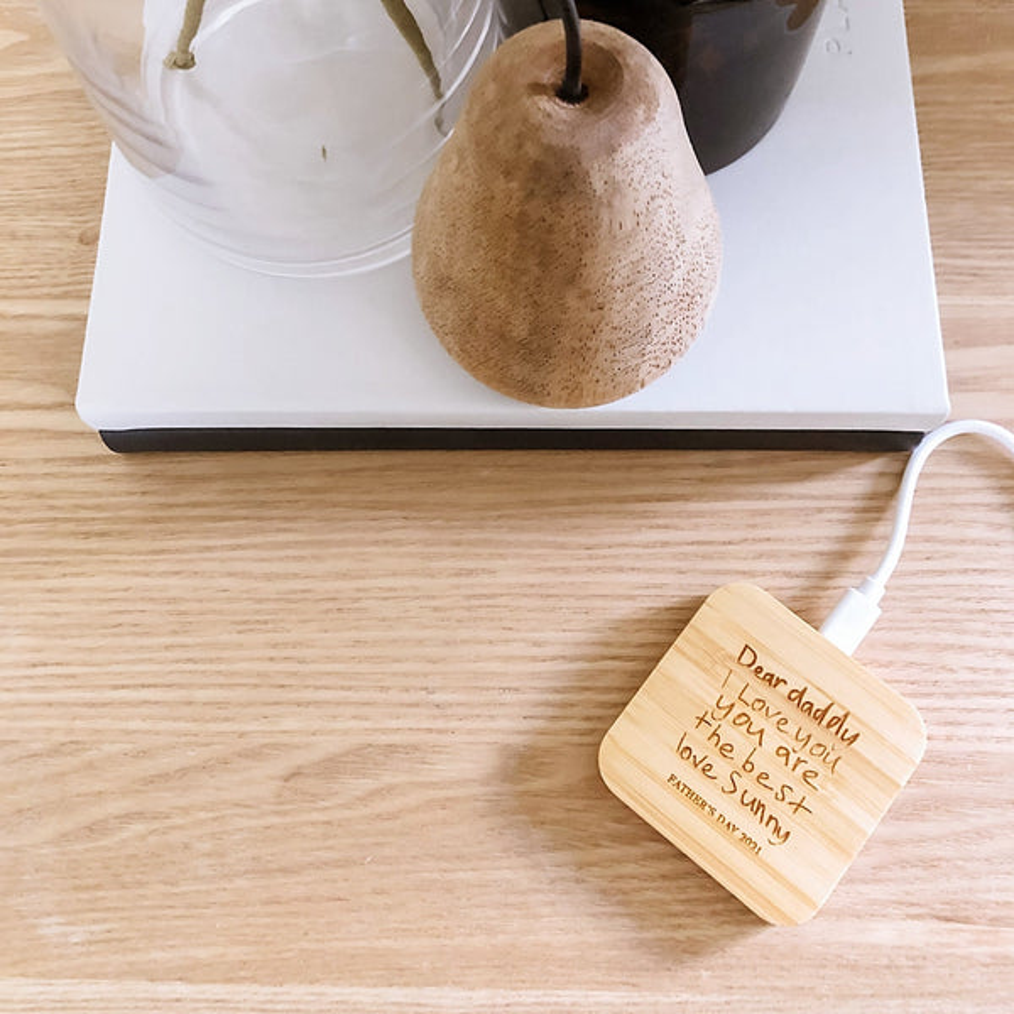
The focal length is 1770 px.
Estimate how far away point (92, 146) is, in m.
0.701
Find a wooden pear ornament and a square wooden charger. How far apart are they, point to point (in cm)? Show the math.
Wooden pear ornament: pixel (568, 225), depth ~ 52.9 cm
Square wooden charger: pixel (764, 751), depth ~ 59.2 cm
Difference across the image ~ 17.9 cm
Depth difference = 59.2 - 52.9 = 6.3 cm
Distance = sqrt(difference across the image**2 + depth difference**2) = sqrt(17.9**2 + 6.3**2) = 19.0 cm
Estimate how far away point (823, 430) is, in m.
0.635
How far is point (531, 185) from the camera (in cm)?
52.3
